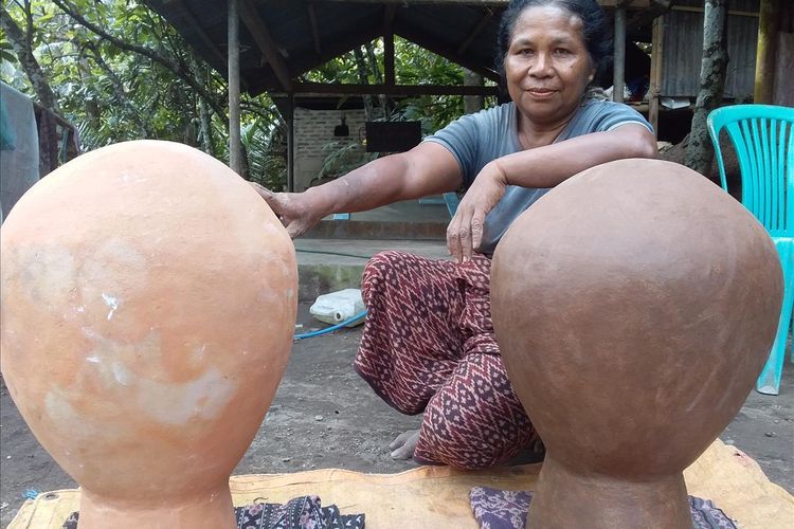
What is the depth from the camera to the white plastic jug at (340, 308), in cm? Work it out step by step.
Opposite edges: (310, 314), (363, 299)
Actual span parallel to the image plane ≈ 32.5 cm
Span in pixels = √((363 − 310)² + (314 − 299)²) = 55 px
Focal length ≈ 640 px
Depth = focal length × actual span / span in pixels = 640 × 32.5 / 55 = 378.2 cm
